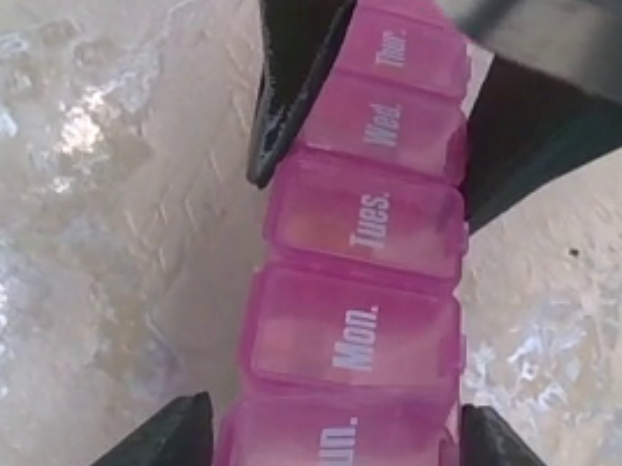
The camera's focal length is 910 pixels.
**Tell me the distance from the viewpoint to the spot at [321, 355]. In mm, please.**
About 160 millimeters

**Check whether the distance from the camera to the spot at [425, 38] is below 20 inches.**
Yes

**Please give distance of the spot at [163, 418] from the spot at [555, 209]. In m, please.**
About 0.191 meters

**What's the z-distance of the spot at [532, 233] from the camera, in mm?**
About 284 millimeters

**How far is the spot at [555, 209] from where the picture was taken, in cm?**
About 29.0 centimeters

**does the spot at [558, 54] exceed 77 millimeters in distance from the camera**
No

